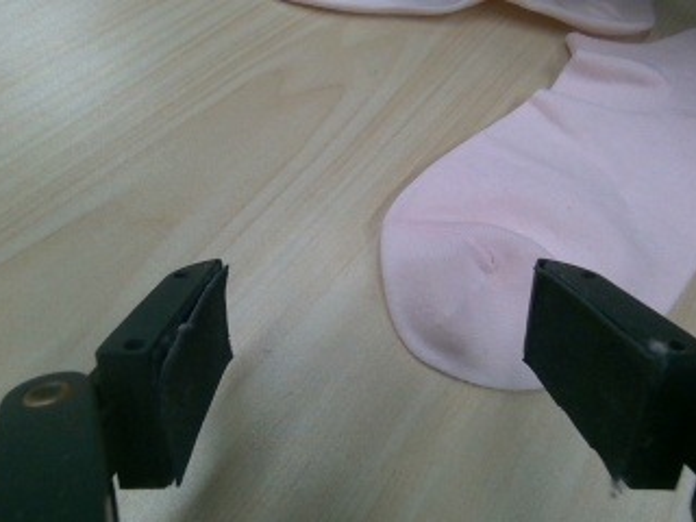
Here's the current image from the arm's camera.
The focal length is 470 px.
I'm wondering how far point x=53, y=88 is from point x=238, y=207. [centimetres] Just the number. 8.2
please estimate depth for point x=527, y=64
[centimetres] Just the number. 19.5
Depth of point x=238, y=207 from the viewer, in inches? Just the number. 5.8
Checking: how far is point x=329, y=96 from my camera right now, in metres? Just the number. 0.173
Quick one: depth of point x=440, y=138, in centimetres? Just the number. 17.1
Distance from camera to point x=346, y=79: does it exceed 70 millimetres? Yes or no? yes
